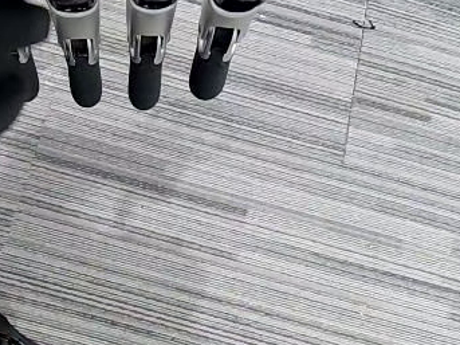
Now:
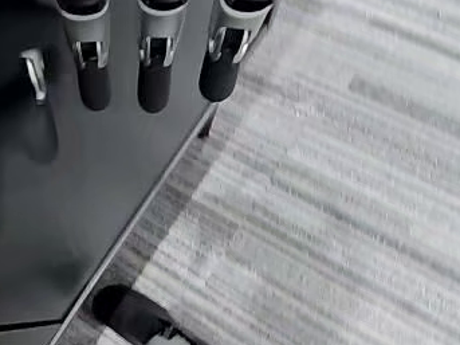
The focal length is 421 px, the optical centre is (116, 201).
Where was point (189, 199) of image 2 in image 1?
out of view
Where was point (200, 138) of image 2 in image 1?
out of view
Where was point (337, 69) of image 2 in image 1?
hidden
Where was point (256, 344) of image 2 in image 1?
[53, 322]
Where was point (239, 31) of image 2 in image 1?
on the gripper
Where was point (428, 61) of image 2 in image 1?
hidden
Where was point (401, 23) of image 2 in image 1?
out of view
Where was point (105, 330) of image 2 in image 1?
out of view
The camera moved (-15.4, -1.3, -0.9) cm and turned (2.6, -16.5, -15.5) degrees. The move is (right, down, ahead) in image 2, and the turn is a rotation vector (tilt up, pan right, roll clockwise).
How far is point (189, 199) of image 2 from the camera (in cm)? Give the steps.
In image 1: out of view, so can't triangulate
Estimated depth: about 64.6 cm
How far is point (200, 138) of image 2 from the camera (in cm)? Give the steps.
In image 1: out of view, so can't triangulate
Estimated depth: about 67.3 cm
